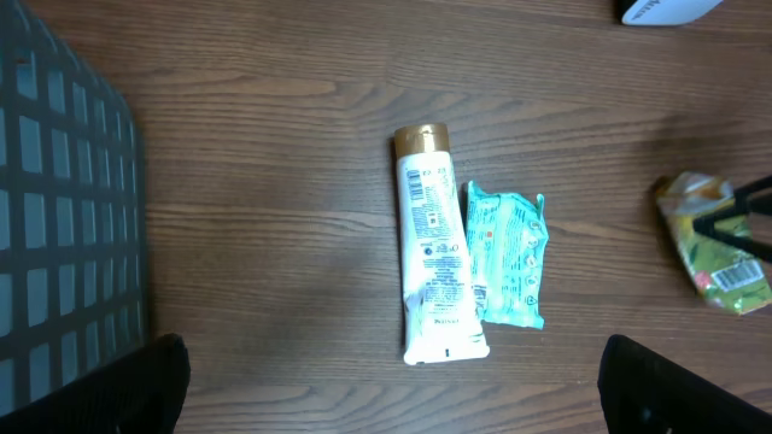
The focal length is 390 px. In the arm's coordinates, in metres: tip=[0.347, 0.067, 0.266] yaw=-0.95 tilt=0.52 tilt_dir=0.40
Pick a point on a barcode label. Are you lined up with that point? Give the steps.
Barcode label: pixel (738, 277)
Spot straight below the gripper: (347, 268)
Offset right in the image ≈ 0.358 m
Offset up in the image ≈ -0.004 m
Image right, in the arm's axes = (cos(yaw), sin(yaw)) = (cos(-0.95), sin(-0.95)) = (0.582, -0.813)
Image up, in the arm's axes = (-sin(yaw), cos(yaw)) = (0.813, 0.582)
Move = offset right × image right + offset up × image up = 0.358 × (0.582, -0.813) + (-0.004) × (0.813, 0.582) = (0.205, -0.293) m
Target = tip + move = (0.347, 0.067) + (0.205, -0.293) = (0.552, -0.226) m
Length of the move = √(0.205² + (-0.293)²) = 0.358 m
Lined up (within 0.02 m)? 0.358 ≥ 0.02, so no
